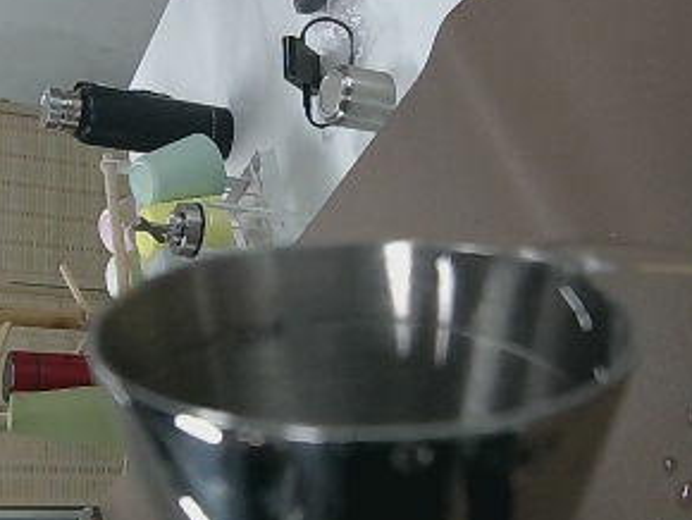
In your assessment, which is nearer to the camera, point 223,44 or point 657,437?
point 657,437

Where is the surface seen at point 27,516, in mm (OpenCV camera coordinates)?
(-367, 296, 1269)

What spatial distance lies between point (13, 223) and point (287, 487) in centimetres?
216.2

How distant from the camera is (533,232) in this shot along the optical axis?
67.0 cm

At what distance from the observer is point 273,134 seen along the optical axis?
123.7 cm

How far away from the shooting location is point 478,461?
0.517 ft

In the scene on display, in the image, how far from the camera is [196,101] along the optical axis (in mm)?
1454

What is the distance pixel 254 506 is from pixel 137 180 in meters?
1.005

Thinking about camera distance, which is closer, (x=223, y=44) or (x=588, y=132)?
(x=588, y=132)

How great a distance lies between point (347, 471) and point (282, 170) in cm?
106.1

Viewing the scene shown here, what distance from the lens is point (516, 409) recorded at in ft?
0.594

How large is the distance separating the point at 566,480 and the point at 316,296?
0.051 metres

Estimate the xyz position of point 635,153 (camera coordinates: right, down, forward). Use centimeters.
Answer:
(15.4, -5.7, 60.3)

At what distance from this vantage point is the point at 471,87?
737 millimetres

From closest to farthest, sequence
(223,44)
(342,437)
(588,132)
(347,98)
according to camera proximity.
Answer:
(342,437)
(588,132)
(347,98)
(223,44)

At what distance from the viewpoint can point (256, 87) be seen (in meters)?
1.290

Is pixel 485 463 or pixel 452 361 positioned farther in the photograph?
pixel 452 361

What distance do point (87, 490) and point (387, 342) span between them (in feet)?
5.938

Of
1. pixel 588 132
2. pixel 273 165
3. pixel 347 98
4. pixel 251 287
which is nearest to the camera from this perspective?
pixel 251 287

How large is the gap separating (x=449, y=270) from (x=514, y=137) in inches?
20.10

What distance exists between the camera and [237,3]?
136.6cm

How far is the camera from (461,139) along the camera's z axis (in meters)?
0.741

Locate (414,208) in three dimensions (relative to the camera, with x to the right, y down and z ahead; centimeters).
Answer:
(4.8, -3.6, 78.6)
